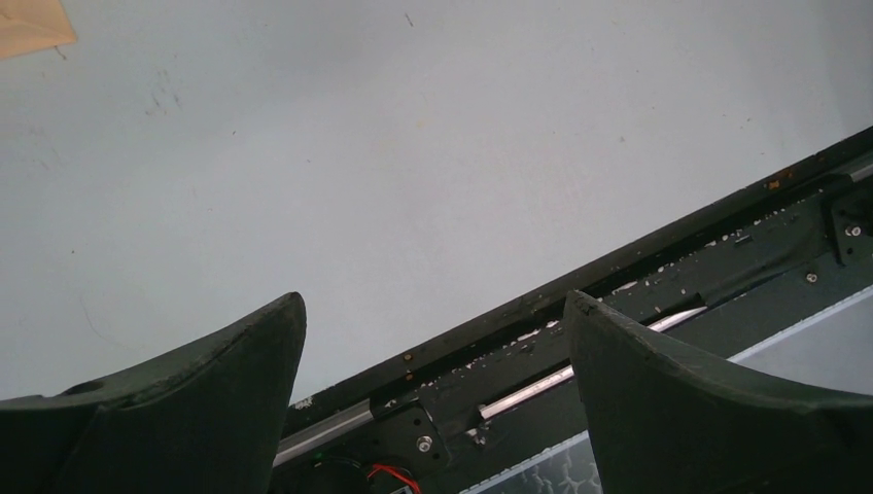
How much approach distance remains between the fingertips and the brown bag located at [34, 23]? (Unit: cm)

about 22.0 centimeters

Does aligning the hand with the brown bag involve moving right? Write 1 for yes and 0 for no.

0

